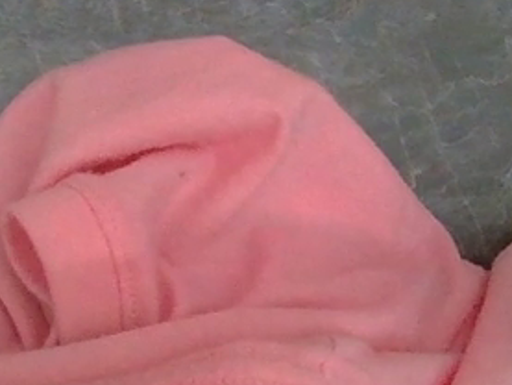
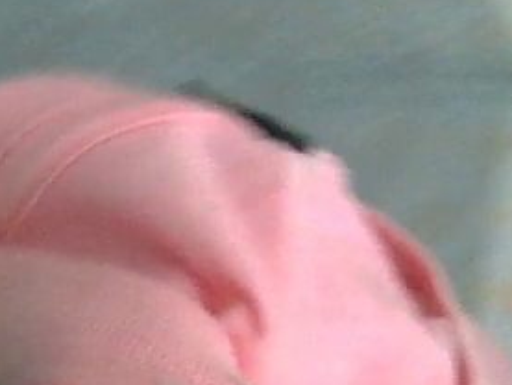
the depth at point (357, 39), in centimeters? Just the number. 36.6
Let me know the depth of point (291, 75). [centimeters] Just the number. 31.3
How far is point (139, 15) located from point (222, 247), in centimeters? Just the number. 13.9
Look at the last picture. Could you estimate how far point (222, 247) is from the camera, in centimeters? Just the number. 10.8
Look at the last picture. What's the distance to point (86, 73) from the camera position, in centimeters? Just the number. 21.0
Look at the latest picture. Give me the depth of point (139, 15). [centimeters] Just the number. 22.8
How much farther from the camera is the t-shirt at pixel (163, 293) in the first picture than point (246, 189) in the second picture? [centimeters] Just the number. 7.6
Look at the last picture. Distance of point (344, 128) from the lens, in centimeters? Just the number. 36.3
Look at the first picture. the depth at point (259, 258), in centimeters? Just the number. 20.5
